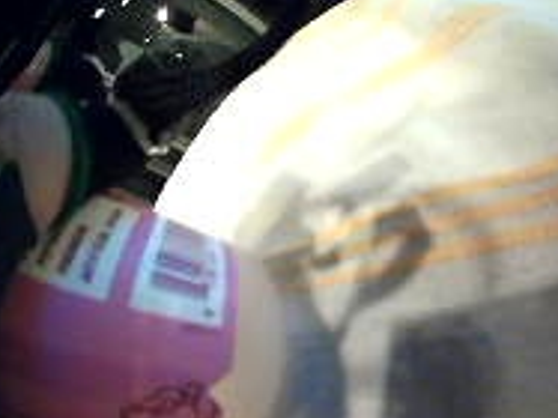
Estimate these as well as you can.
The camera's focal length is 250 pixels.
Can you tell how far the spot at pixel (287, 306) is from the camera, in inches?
2.9
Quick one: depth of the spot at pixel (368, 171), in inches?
2.9
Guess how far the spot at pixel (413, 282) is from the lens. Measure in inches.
1.8
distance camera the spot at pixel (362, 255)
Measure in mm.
62
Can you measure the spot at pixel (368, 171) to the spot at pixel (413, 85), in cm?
3.9
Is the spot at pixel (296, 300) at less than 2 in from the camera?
No.
